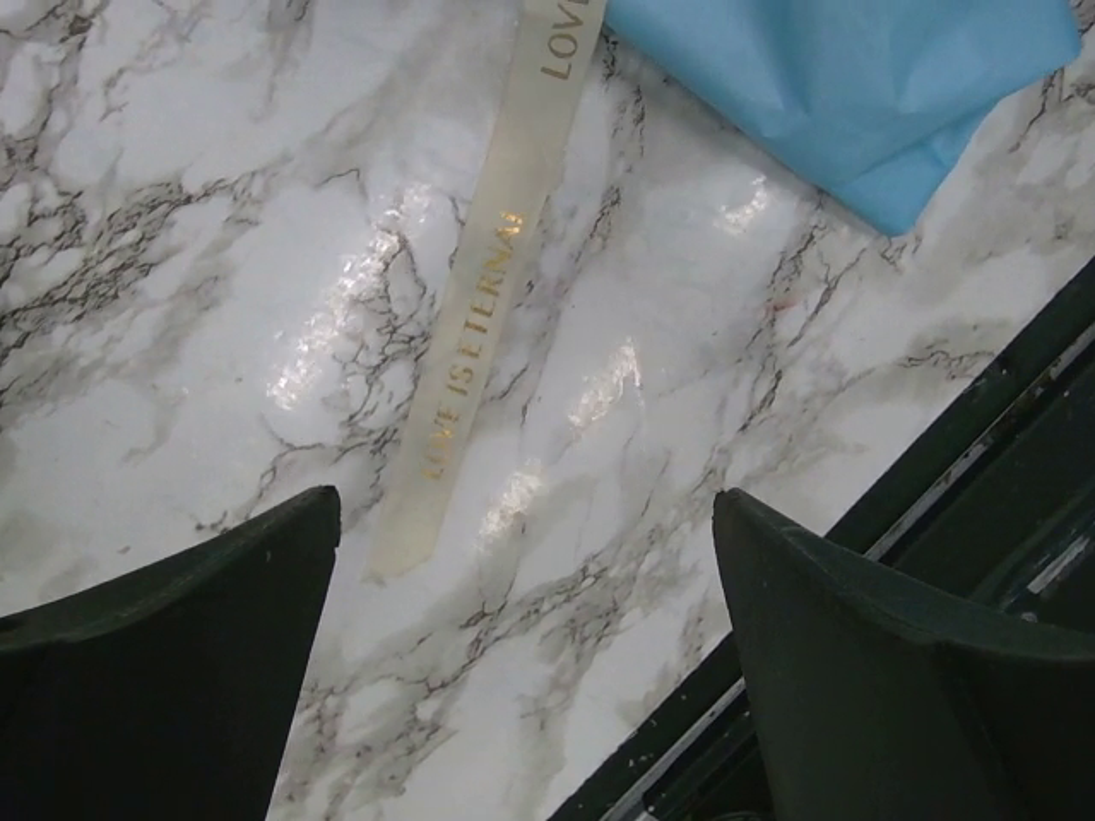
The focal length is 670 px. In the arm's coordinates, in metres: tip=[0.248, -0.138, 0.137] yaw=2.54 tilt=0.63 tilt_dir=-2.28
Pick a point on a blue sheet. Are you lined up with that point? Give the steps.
Blue sheet: pixel (868, 93)
Where the gripper would land if it went straight down: (512, 387)
Error right in the picture ≈ 0.114 m
Error up in the picture ≈ 0.103 m
Picture right, in the arm's axes = (cos(yaw), sin(yaw)) = (cos(2.54), sin(2.54)) = (-0.824, 0.566)
Picture up, in the arm's axes = (-sin(yaw), cos(yaw)) = (-0.566, -0.824)
Move = error right * picture right + error up * picture up = 0.114 * (-0.824, 0.566) + 0.103 * (-0.566, -0.824) = (-0.152, -0.020) m
New position = tip + move = (0.248, -0.138) + (-0.152, -0.020) = (0.096, -0.158) m
Length of the move = sqrt((-0.152)^2 + (-0.020)^2) = 0.153 m
Lined up (within 0.02 m)? 0.153 >= 0.02, so no
